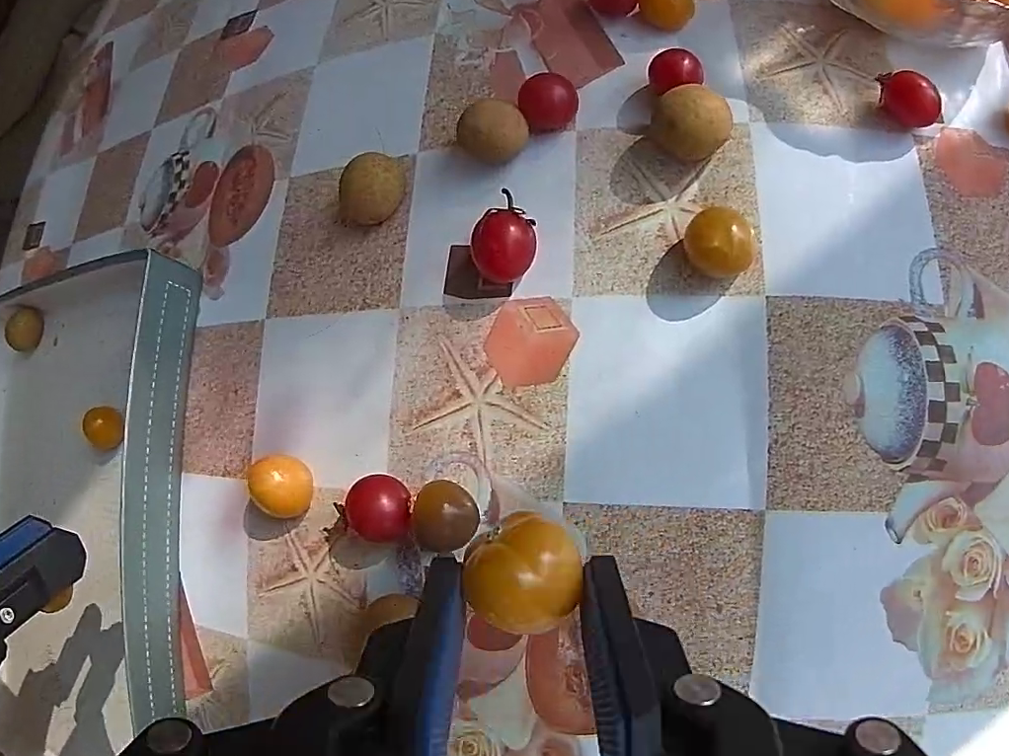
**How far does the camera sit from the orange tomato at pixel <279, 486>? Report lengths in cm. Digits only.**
19.9

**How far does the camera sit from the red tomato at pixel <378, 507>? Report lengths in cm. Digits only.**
18.7

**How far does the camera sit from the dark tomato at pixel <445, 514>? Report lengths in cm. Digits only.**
18.1

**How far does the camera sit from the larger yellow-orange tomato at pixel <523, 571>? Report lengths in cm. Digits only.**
11.0

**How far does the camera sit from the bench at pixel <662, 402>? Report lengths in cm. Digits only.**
18.3

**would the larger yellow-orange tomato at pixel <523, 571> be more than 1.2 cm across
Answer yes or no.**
yes

